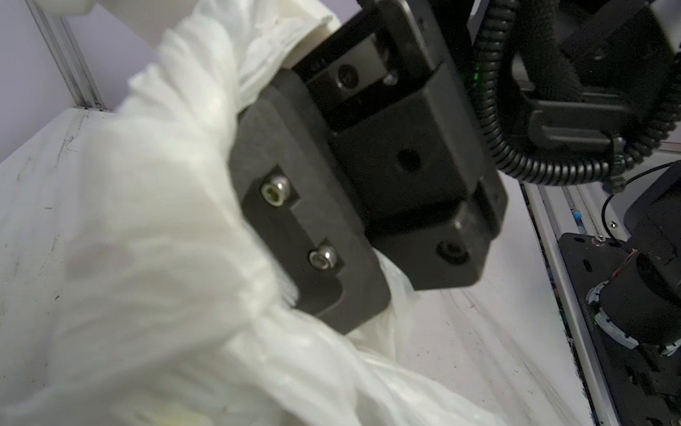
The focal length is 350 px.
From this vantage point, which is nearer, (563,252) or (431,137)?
(431,137)

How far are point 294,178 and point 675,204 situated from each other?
31.2 centimetres

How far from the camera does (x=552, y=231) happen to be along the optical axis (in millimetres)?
441

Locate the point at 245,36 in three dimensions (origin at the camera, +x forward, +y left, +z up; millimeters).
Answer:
(72, 20, 33)

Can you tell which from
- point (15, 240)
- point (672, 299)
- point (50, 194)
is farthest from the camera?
point (50, 194)

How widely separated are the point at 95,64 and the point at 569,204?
2.443 ft

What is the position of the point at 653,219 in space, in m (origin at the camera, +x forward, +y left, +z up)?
(0.285, -0.230, -0.007)

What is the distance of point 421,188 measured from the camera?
91mm

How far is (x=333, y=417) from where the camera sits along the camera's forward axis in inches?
2.56

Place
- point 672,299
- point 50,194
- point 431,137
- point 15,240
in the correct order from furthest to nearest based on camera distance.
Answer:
point 50,194 > point 15,240 > point 672,299 > point 431,137

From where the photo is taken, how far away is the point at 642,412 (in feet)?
0.96

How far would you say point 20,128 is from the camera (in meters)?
0.49

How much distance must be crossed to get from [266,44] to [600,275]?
42.6cm

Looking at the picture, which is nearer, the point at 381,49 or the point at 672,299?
the point at 381,49

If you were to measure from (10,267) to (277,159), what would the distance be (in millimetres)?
425

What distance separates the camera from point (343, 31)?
92 mm

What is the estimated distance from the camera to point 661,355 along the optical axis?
326 mm

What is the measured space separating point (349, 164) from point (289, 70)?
0.089 ft

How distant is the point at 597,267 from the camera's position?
0.39 meters

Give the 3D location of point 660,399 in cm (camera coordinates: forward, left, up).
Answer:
(30.0, -25.7, -14.3)

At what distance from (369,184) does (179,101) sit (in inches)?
2.12

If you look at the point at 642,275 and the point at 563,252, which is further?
the point at 563,252

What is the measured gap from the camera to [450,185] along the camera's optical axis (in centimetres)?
8.7
